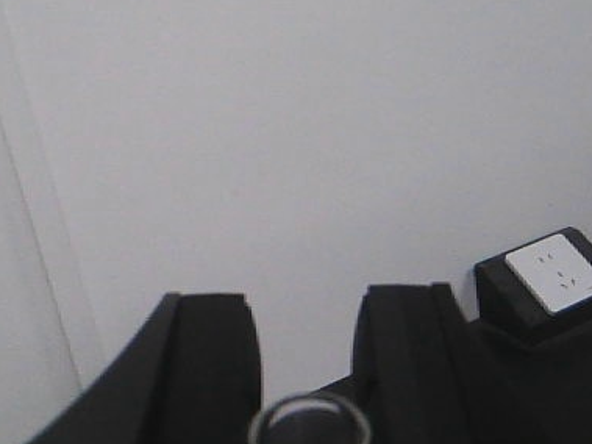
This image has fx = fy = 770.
Which is the more distant of the spot at column 167, row 415 and the spot at column 433, row 28? Answer: I'd go with the spot at column 433, row 28.
If you measured from the camera, would the spot at column 394, row 341 or the spot at column 139, row 7 be closer? Answer: the spot at column 394, row 341
What's the depth of the spot at column 380, row 399 in this frame? Answer: Roughly 10.3 cm.
